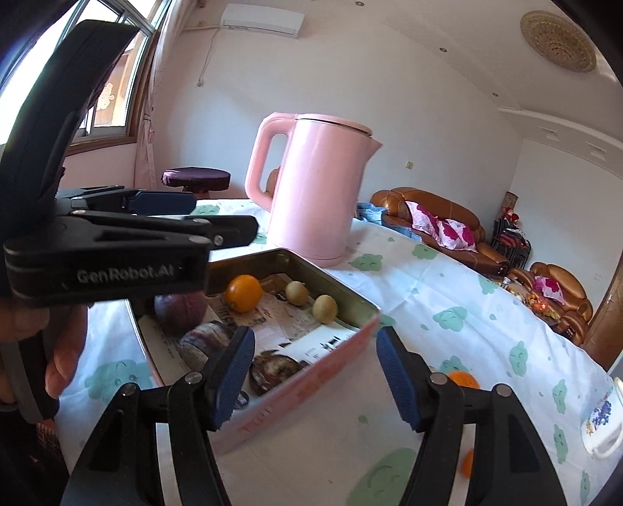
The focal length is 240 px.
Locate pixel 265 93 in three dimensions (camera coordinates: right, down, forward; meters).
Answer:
(-0.476, -1.712, 1.847)

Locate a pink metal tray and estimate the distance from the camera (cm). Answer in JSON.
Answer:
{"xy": [331, 358], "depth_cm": 16.6}

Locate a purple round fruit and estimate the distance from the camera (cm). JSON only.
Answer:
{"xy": [180, 308], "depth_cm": 16.7}

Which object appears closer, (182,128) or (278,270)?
(278,270)

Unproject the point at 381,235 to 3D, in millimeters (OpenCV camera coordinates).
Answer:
(129, -63, 446)

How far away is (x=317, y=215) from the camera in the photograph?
0.35 metres

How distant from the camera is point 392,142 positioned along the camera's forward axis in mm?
2406

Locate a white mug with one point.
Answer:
(602, 424)

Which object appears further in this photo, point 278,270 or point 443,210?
point 443,210

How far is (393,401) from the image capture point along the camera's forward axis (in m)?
0.18

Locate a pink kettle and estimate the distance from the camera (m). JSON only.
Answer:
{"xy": [315, 187], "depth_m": 0.330}

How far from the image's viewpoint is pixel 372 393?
0.19 meters

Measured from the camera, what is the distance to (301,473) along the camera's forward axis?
0.371ft

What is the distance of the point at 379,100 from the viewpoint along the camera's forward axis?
2.12 metres

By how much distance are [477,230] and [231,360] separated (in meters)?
3.78

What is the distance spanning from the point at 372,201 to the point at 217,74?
2.21 meters

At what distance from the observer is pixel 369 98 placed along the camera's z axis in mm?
2090

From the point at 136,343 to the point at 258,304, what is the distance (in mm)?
140

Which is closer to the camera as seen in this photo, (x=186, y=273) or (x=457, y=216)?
(x=186, y=273)

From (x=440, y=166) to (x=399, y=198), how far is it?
100.7 centimetres

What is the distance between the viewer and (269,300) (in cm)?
27.0
